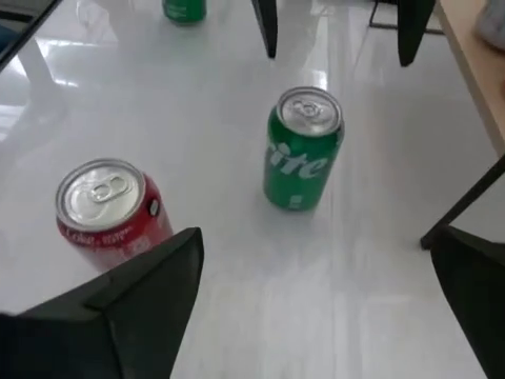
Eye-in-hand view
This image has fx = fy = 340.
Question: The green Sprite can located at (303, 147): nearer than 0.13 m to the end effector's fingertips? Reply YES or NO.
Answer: NO

